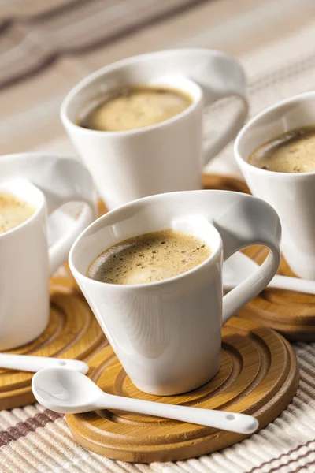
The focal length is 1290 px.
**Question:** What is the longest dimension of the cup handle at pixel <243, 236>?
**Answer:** Around 6.4 cm

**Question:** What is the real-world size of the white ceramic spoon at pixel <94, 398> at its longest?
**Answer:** Around 11.5 cm

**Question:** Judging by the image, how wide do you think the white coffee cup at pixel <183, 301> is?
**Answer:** Around 10.3 cm

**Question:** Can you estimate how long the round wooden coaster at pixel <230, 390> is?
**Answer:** Around 11.6 cm

